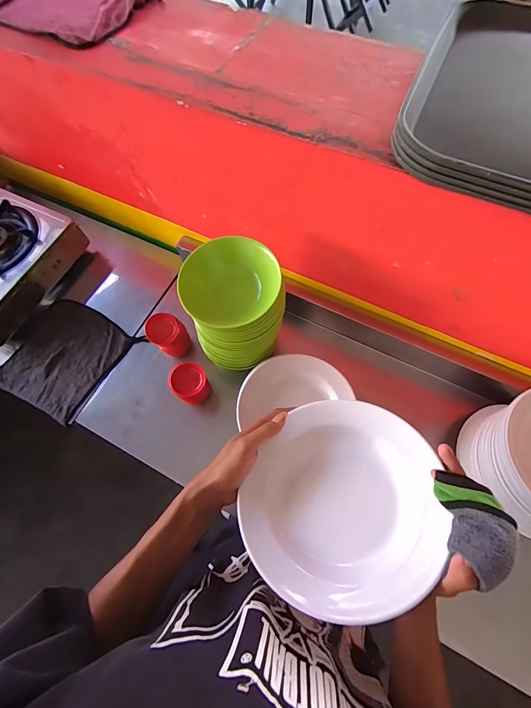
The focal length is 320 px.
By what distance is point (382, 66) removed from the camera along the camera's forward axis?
1.647ft

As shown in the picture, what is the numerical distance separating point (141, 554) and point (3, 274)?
0.777 meters

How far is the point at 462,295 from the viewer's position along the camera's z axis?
0.541 metres

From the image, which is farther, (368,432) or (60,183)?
(60,183)

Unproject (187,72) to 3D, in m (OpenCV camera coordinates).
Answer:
(-0.124, -0.450, 0.504)

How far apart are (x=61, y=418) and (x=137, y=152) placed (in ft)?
1.974

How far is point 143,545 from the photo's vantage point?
35.8cm

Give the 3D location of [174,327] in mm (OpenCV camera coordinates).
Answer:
(-199, -59, 691)

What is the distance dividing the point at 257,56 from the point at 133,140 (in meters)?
0.261

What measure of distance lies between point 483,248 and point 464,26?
354mm

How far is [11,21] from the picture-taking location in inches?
22.66

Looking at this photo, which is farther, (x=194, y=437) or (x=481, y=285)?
(x=194, y=437)

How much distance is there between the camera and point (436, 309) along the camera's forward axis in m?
0.606

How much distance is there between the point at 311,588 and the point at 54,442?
5.532 ft

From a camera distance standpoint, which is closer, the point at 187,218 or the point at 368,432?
the point at 368,432

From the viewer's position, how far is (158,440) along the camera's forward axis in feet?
2.280

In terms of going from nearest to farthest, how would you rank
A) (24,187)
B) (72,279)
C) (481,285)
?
(481,285) < (72,279) < (24,187)

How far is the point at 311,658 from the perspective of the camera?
0.278 m

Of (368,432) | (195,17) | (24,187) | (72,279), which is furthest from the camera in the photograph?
(24,187)

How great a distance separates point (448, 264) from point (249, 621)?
1.754 feet

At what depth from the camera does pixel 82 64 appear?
52.1 centimetres

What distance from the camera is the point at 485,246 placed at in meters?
0.445

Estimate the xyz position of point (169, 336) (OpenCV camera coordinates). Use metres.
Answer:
(-0.212, -0.037, 0.695)
